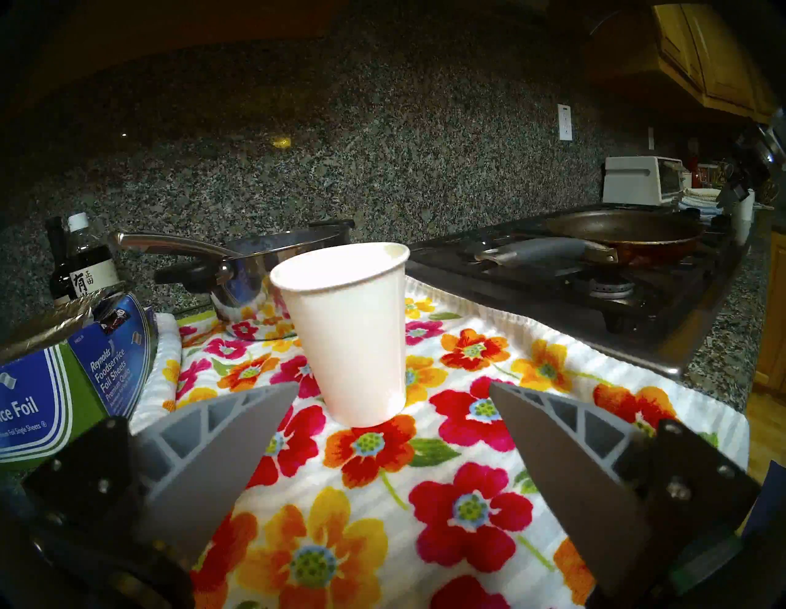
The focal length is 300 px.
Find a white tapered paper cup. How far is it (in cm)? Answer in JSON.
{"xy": [347, 331], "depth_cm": 15.7}
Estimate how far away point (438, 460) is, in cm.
15.8
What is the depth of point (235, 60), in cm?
43.6
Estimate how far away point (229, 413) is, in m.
0.085
